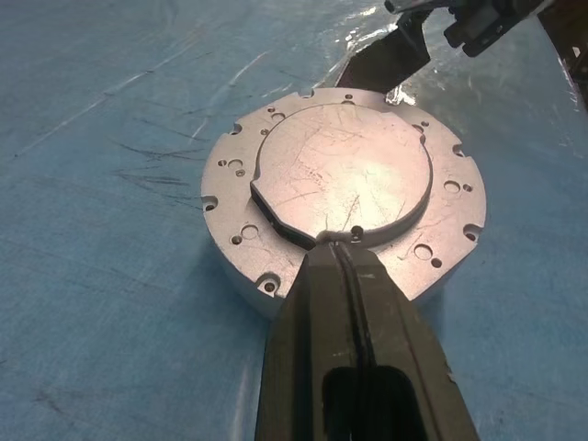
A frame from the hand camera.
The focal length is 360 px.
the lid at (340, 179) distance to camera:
12 centimeters
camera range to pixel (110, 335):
11 centimeters
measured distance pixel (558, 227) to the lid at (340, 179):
10 centimeters
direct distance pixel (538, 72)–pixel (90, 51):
30 centimeters
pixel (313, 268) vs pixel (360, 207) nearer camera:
pixel (313, 268)
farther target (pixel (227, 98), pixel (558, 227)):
pixel (227, 98)
